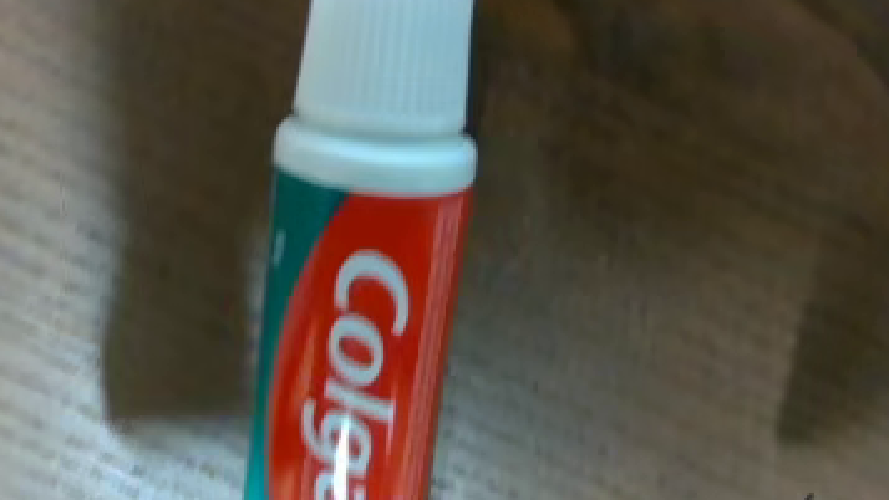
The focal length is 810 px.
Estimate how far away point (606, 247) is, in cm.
10.1
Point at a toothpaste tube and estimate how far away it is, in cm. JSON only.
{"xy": [374, 155], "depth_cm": 7.9}
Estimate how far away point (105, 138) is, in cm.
10.3
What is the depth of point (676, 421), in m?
0.108
